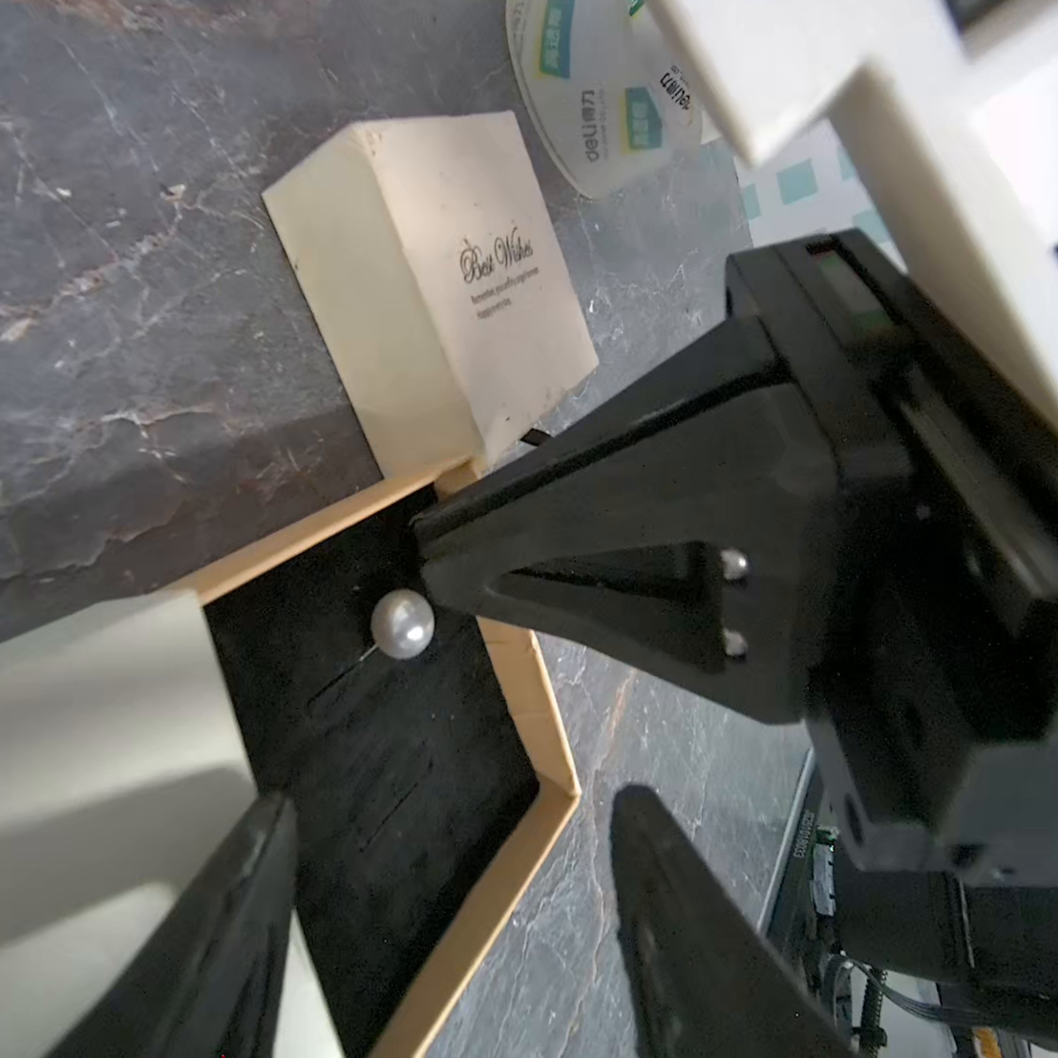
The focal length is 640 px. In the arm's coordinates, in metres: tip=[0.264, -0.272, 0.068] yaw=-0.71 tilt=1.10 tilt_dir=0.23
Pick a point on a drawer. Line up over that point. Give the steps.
Drawer: pixel (397, 753)
Going straight down, the gripper lands at: (300, 806)
Offset right in the picture ≈ 0.025 m
Offset up in the picture ≈ 0.007 m
Picture right, in the arm's axes = (cos(yaw), sin(yaw)) = (cos(-0.71), sin(-0.71)) = (0.758, -0.652)
Picture up, in the arm's axes = (-sin(yaw), cos(yaw)) = (0.652, 0.758)
Move = offset right × picture right + offset up × picture up = 0.025 × (0.758, -0.652) + 0.007 × (0.652, 0.758) = (0.024, -0.011) m
New position = tip + move = (0.264, -0.272) + (0.024, -0.011) = (0.288, -0.283) m
Length of the move = √(0.024² + (-0.011)²) = 0.026 m
Lined up already (within 0.02 m)? 0.026 ≥ 0.02, so no
